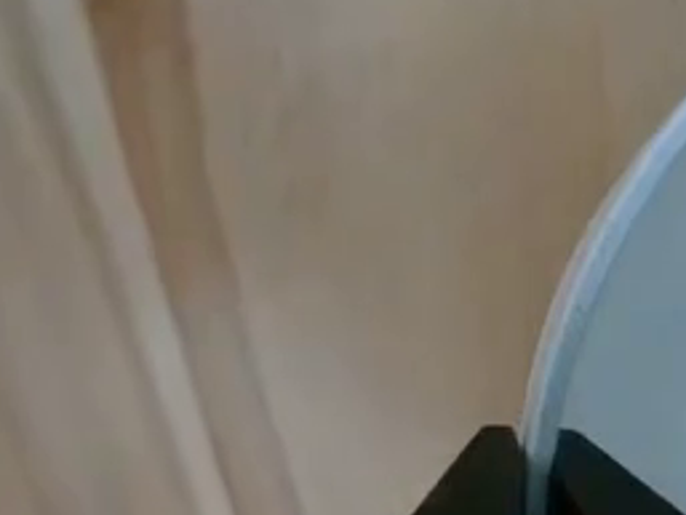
Compared with the point at x=505, y=441, the point at x=86, y=417 is farther from the lens by 7 cm.
Along the camera's viewing axis, the point at x=278, y=318 is 17 cm out.
The point at x=348, y=422 has a depth from the camera of 18 cm.
The distance from the camera to the point at x=145, y=150 comes out to 15 cm.
From the viewpoint of this photo, the point at x=457, y=142 is 17 cm away.
Seen from the camera, the point at x=513, y=254 lies at a depth of 17 cm.
